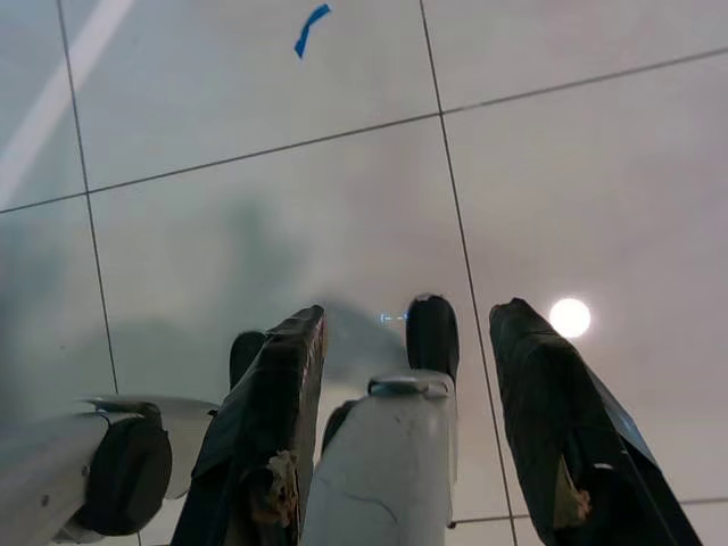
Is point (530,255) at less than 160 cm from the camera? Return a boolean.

True

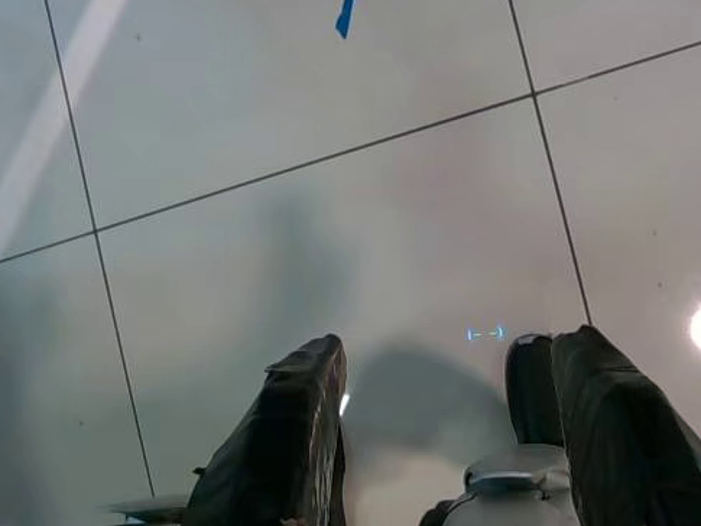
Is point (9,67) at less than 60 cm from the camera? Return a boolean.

False

